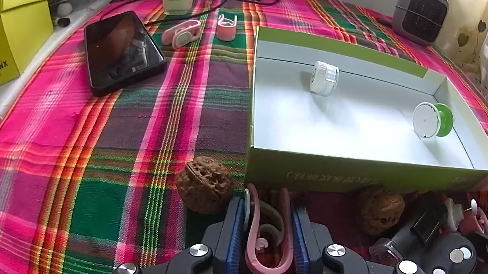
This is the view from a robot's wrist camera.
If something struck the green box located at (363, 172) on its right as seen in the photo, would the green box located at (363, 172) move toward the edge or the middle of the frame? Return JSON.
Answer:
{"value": "the middle"}
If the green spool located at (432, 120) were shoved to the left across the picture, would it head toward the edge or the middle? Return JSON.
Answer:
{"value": "the middle"}
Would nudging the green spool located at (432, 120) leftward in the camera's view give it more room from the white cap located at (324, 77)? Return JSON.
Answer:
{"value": "no"}
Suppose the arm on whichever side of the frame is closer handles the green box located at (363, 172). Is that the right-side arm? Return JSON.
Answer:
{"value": "yes"}
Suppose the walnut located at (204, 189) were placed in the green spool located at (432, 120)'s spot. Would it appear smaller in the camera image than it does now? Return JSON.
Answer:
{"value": "yes"}
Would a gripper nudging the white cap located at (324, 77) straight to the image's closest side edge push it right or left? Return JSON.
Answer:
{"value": "right"}
